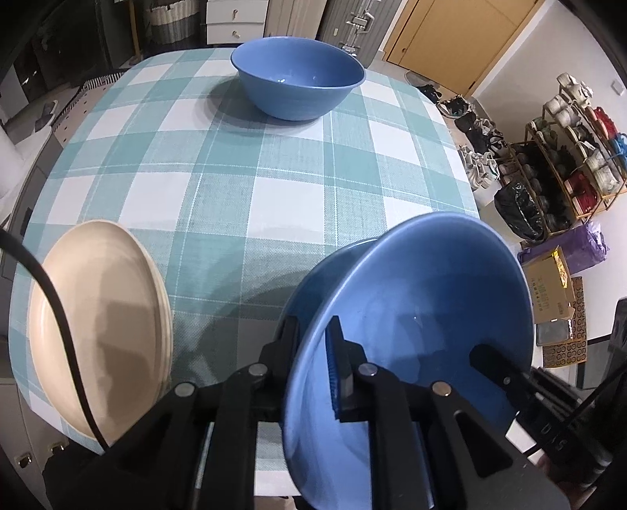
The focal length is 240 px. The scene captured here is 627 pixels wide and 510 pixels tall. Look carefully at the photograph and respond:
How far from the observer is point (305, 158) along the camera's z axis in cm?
26.7

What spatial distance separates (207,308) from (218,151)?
178 mm

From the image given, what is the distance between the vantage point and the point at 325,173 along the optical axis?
26.6 cm

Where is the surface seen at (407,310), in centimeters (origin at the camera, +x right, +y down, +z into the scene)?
(6.6, 3.4, 15.3)

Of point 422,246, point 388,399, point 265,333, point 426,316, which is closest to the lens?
point 388,399

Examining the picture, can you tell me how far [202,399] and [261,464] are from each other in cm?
16.8

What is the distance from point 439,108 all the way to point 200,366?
69.10 inches

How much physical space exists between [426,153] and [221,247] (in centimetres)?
33.5

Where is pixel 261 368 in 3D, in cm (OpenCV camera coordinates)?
(-1.7, 3.7, 7.6)

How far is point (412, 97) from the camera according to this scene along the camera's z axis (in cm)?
39.4

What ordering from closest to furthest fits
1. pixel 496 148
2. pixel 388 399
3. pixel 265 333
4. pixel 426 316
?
pixel 388 399, pixel 426 316, pixel 265 333, pixel 496 148

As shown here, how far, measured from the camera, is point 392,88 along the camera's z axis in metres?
0.384

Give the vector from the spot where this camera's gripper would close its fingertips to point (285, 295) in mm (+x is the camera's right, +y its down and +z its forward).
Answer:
(-23, -4, 83)

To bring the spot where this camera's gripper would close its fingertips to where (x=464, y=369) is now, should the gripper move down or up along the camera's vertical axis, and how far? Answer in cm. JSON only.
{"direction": "down", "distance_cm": 4.9}

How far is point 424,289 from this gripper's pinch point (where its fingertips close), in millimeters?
81

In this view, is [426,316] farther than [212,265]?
No

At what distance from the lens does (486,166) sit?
3.149 ft

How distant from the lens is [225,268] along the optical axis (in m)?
0.208

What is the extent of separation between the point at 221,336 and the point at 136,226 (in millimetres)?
144

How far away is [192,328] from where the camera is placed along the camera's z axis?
185 mm

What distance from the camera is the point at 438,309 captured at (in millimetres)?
156

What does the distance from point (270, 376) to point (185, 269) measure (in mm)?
163

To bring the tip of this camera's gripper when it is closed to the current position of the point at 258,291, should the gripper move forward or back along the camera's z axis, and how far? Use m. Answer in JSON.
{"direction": "forward", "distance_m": 0.078}

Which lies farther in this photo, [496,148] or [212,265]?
[496,148]

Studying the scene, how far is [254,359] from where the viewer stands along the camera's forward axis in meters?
0.189

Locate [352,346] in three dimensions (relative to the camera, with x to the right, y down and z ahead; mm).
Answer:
(16, 34, 90)
